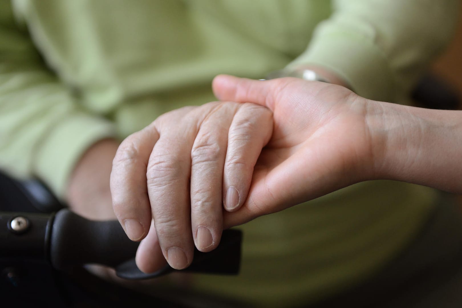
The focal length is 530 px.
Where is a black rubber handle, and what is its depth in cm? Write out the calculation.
Location: (123, 251)
Edges: (51, 239), (239, 260)
Apparent span = √((239 − 51)² + (260 − 239)²) = 189 px
Actual span ≈ 13.5 cm
Depth = focal length × actual span ÷ apparent span = 530 × 13.5 ÷ 189 = 37.9 cm
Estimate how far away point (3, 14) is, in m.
0.546
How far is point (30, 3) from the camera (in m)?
0.529
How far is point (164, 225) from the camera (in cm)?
34.9
